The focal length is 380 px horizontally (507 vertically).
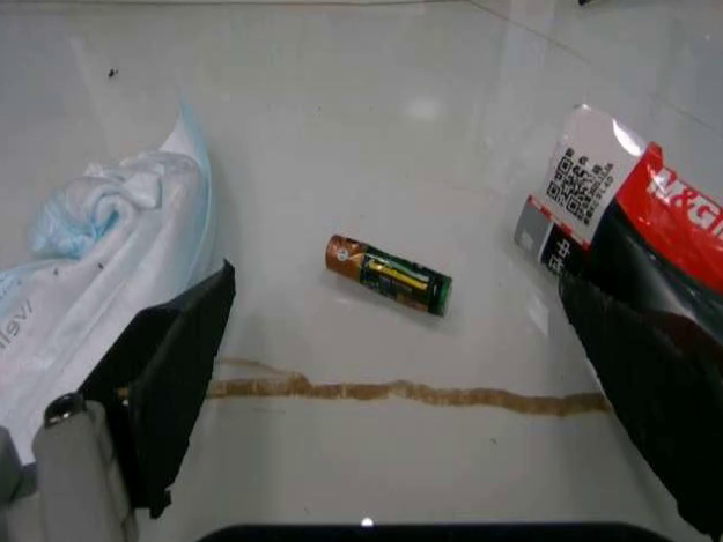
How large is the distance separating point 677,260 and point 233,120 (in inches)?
7.60

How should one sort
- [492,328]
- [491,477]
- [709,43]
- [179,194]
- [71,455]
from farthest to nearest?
[709,43]
[179,194]
[492,328]
[491,477]
[71,455]

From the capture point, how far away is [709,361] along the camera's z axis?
7.2 centimetres

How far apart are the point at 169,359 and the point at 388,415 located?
0.06 metres

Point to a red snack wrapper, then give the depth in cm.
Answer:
(666,230), 9.1 cm

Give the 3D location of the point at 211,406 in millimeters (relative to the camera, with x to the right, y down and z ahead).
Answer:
(-43, 29, 105)

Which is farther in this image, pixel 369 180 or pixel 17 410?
pixel 369 180

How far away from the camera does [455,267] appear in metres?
0.13

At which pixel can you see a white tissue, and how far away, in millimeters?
(100, 253), 126 millimeters

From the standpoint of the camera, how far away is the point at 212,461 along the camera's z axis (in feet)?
0.32

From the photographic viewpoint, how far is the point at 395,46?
0.804ft

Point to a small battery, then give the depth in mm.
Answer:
(389,274), 120 mm

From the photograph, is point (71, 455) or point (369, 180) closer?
point (71, 455)

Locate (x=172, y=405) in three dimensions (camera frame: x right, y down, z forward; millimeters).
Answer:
(-41, 22, 81)

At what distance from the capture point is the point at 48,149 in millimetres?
197

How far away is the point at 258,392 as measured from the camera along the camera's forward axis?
0.11 metres

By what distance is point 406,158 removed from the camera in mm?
170

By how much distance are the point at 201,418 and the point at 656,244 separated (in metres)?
0.12

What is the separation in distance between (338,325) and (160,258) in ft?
0.21

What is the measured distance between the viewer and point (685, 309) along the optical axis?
0.09m
